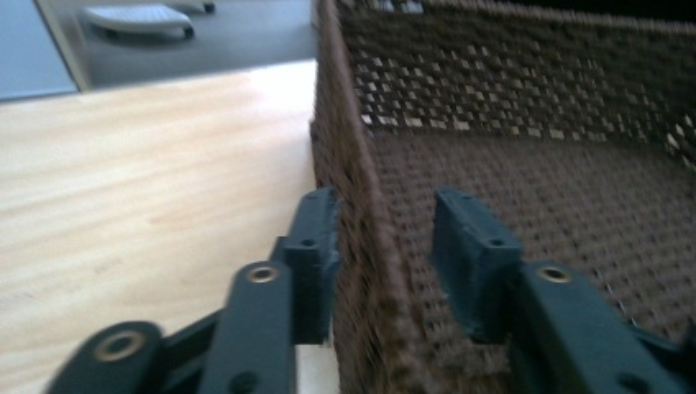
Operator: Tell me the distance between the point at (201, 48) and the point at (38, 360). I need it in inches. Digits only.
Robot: 69.2
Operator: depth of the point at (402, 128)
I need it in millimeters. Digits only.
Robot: 321
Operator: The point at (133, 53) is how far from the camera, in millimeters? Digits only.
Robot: 1553
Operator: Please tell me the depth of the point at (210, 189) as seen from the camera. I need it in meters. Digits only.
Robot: 0.266
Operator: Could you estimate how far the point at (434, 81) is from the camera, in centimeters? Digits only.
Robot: 30.0
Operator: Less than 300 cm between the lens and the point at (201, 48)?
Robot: Yes
